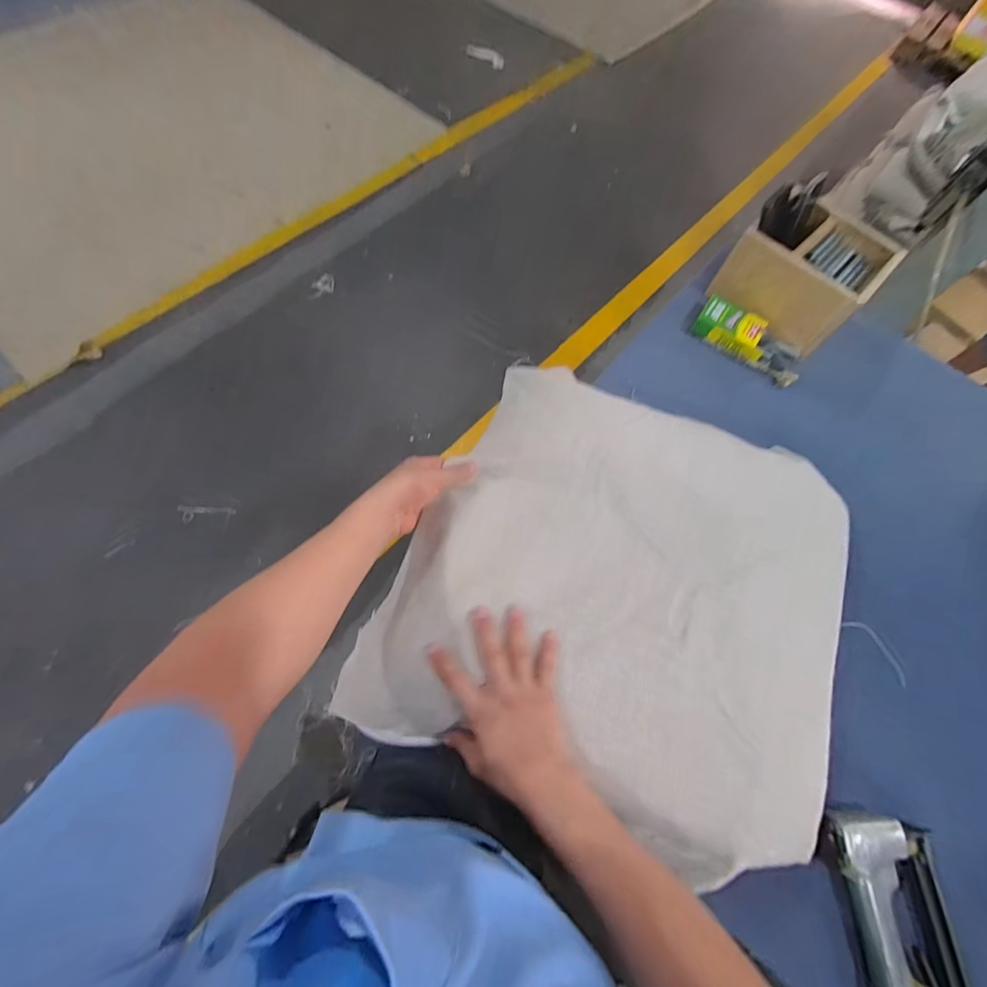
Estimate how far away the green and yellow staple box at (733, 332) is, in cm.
77.3
